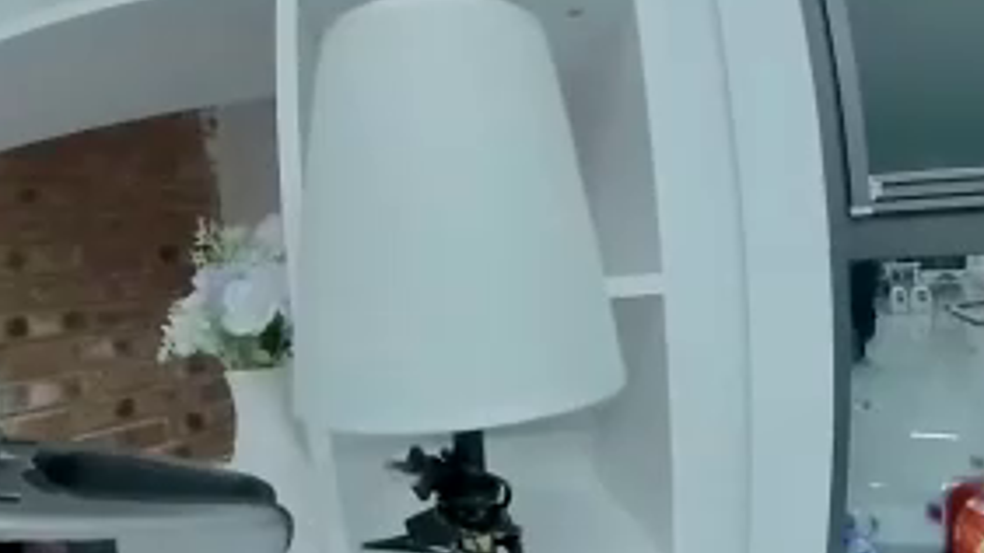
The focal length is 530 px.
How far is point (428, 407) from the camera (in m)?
0.178
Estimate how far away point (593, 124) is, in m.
0.502
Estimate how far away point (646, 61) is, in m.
0.370
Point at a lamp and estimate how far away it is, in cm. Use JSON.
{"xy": [442, 215], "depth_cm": 18.4}
